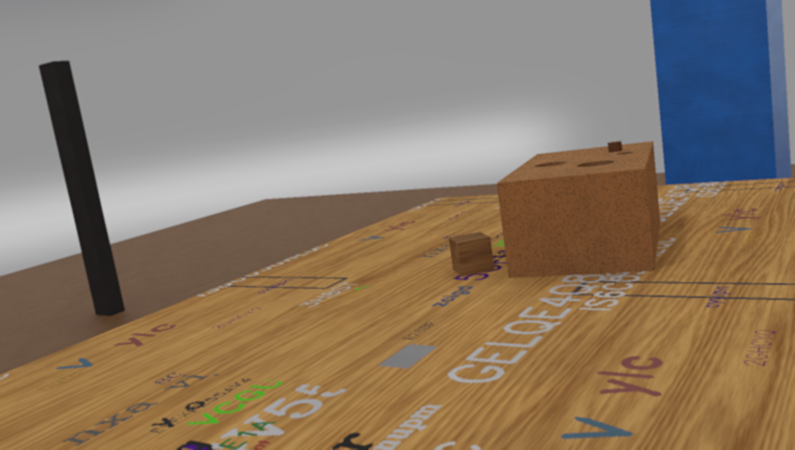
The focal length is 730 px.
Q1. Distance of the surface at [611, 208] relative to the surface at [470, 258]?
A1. About 103 mm

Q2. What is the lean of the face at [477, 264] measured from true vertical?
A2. About 0°

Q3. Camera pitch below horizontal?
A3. About 10°

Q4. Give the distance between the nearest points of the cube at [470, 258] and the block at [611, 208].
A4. About 14 mm

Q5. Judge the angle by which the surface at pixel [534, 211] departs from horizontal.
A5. About 90°

